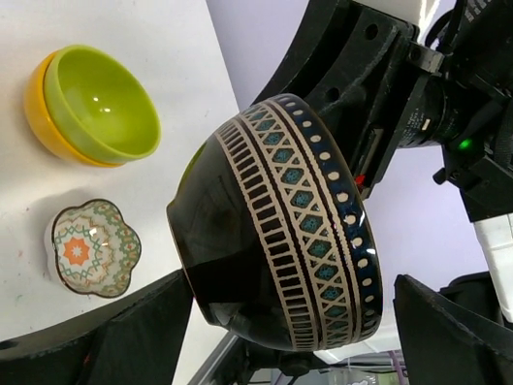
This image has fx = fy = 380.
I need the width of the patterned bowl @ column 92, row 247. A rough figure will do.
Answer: 4 inches
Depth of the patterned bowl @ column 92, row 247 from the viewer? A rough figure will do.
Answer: 16 inches
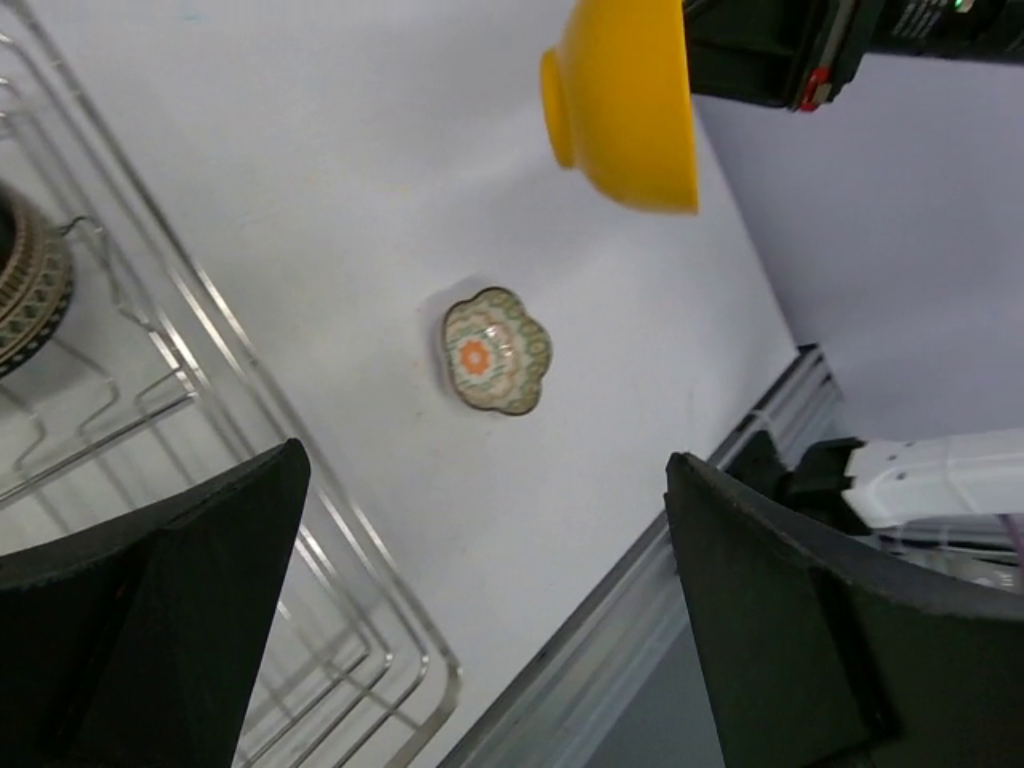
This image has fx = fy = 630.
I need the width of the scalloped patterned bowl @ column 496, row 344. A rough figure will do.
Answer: 3 inches
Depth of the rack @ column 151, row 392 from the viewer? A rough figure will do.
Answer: 14 inches
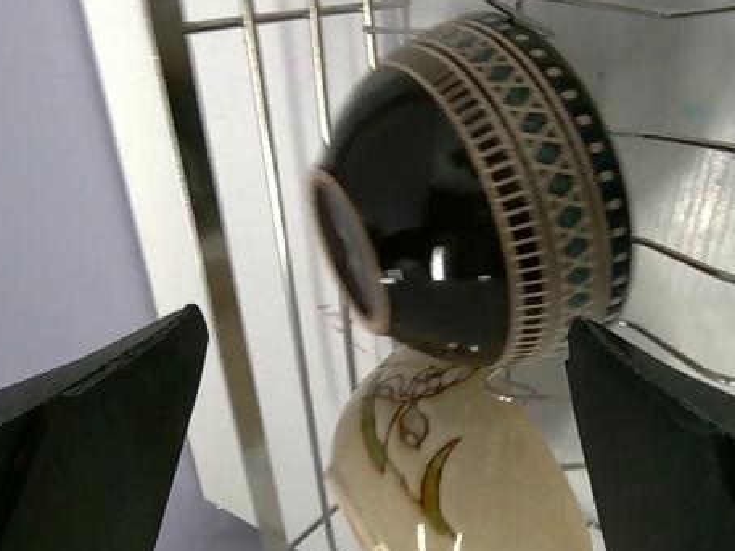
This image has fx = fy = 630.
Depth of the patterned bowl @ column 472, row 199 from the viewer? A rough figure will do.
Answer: 6 inches
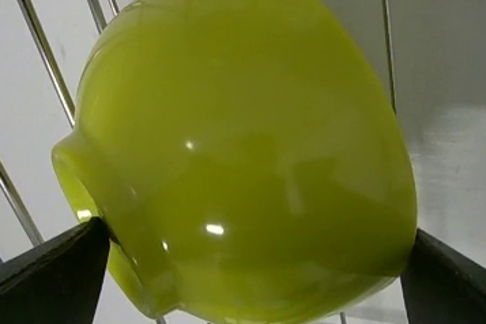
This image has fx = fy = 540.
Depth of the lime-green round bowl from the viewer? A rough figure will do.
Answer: 4 inches
